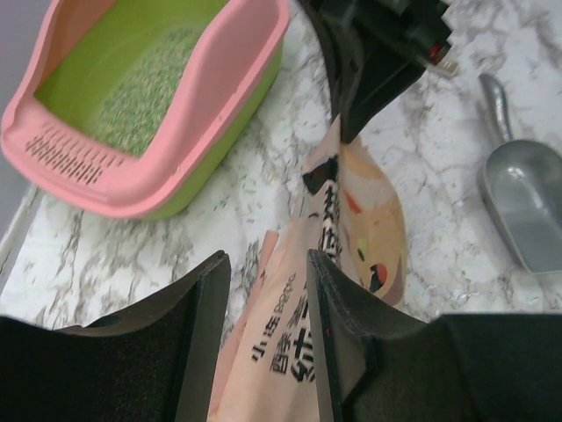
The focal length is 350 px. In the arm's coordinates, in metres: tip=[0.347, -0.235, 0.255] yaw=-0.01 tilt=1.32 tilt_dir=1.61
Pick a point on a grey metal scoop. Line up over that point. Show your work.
Grey metal scoop: at (522, 171)
Spot straight below the gripper: (320, 328)
Gap right in the picture ≈ 0.230 m
Gap up in the picture ≈ 0.154 m
Picture right, in the arm's axes = (cos(yaw), sin(yaw)) = (cos(-0.01), sin(-0.01)) = (1.000, -0.010)
Picture up, in the arm's axes = (-sin(yaw), cos(yaw)) = (0.010, 1.000)
Move = gap right * picture right + gap up * picture up = 0.230 * (1.000, -0.010) + 0.154 * (0.010, 1.000) = (0.232, 0.152) m
Target = tip + move = (0.347, -0.235) + (0.232, 0.152) = (0.579, -0.083) m
Length of the move = sqrt(0.232^2 + 0.152^2) = 0.277 m
Lined up before moving (within 0.02 m)? 0.277 >= 0.02, so no
